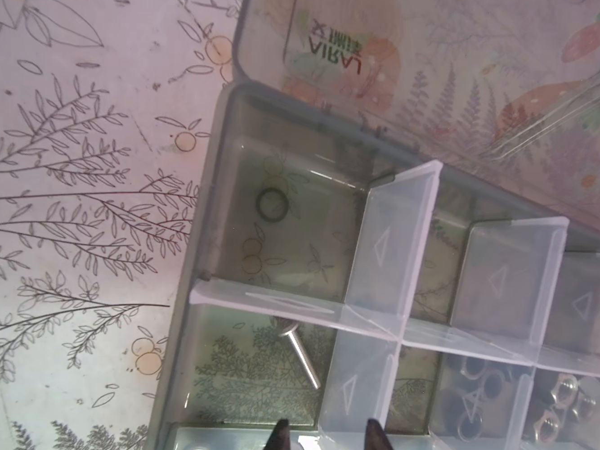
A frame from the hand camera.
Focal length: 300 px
Report the depth value at the silver screw near (289, 331).
=> 148 millimetres or so.
In order to align with the silver screw near (289, 331), should the arm translate left or right?
=> I'm going with left.
